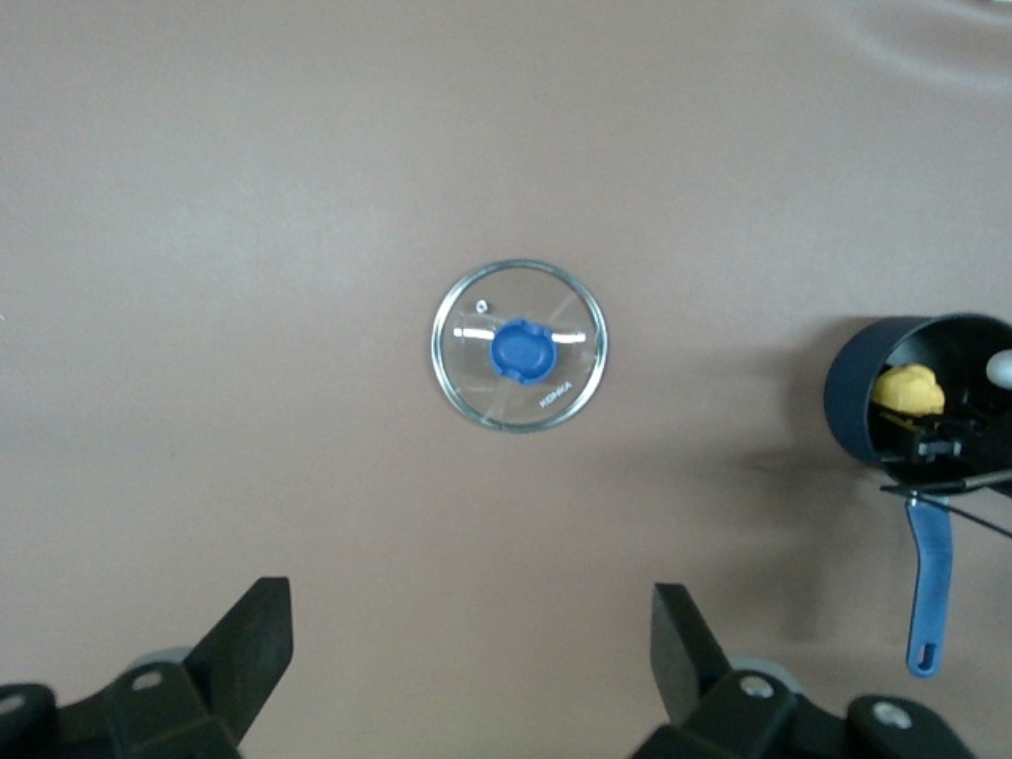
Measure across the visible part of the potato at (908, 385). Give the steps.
Physical span ≈ 5.0 cm
Edges: (908, 364), (908, 415)
Apparent span = 415 - 364 = 51 px
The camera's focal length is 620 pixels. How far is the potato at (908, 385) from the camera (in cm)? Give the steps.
Depth = focal length · physical span / apparent span = 620 · 5.0 / 51 = 60.8 cm
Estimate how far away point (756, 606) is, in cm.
66.5
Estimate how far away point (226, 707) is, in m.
0.12
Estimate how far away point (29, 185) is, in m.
0.57
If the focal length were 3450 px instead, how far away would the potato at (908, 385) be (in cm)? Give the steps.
Depth = focal length · physical span / apparent span = 3450 · 5.0 / 51 = 338.2 cm
